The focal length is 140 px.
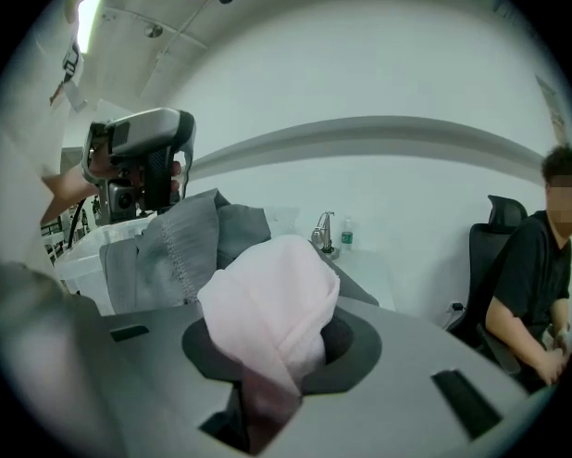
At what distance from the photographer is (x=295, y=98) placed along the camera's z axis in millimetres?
617

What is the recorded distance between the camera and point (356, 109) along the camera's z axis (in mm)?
506

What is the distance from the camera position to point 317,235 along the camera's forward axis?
0.59 meters

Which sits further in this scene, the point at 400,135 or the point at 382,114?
the point at 400,135

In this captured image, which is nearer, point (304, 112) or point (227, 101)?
point (304, 112)

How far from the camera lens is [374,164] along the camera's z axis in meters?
0.66

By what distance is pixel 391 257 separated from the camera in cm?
72.4

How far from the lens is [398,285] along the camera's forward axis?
72.8 cm

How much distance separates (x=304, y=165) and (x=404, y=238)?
2.463ft

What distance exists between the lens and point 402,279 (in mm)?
713

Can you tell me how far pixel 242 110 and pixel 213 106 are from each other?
0.41m

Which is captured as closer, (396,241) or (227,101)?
(396,241)

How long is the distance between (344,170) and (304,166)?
257 mm

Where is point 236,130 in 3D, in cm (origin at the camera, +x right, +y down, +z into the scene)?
(-35.3, -70.1, 84.3)

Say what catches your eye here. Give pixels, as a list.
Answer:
- pink garment (269, 301)

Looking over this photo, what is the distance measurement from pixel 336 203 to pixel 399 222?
385 mm

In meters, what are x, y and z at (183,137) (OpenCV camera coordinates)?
(-0.083, -0.074, 0.086)

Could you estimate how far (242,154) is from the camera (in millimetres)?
1043
